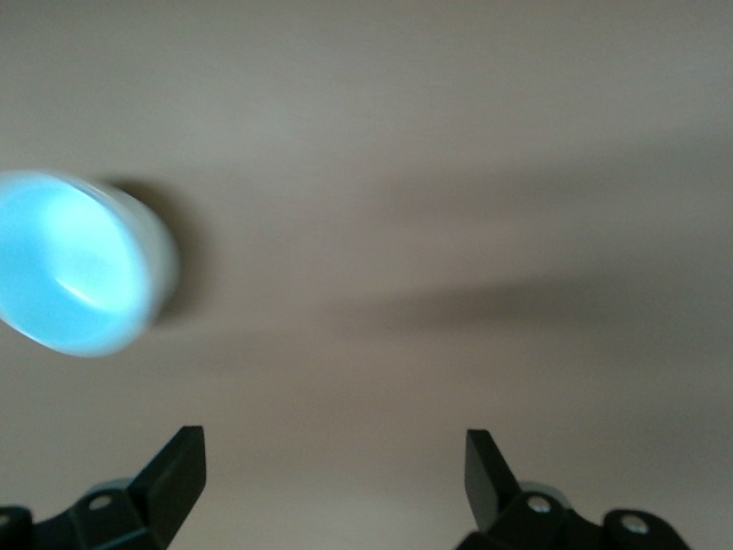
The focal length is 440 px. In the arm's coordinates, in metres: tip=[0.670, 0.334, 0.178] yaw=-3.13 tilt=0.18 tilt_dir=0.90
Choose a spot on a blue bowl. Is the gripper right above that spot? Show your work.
Blue bowl: at (87, 257)
Spot straight below the gripper: (380, 295)
Offset right in the image ≈ -0.216 m
Offset up in the image ≈ 0.032 m
Image right, in the arm's axes = (cos(yaw), sin(yaw)) = (cos(-3.13), sin(-3.13)) = (-1.000, -0.012)
Image up, in the arm's axes = (-sin(yaw), cos(yaw)) = (0.012, -1.000)
Move = offset right × image right + offset up × image up = -0.216 × (-1.000, -0.012) + 0.032 × (0.012, -1.000) = (0.216, -0.029) m
Target = tip + move = (0.670, 0.334) + (0.216, -0.029) = (0.886, 0.305) m
Length of the move = √(0.216² + (-0.029)²) = 0.218 m
Lined up (within 0.02 m)? 0.218 ≥ 0.02, so no
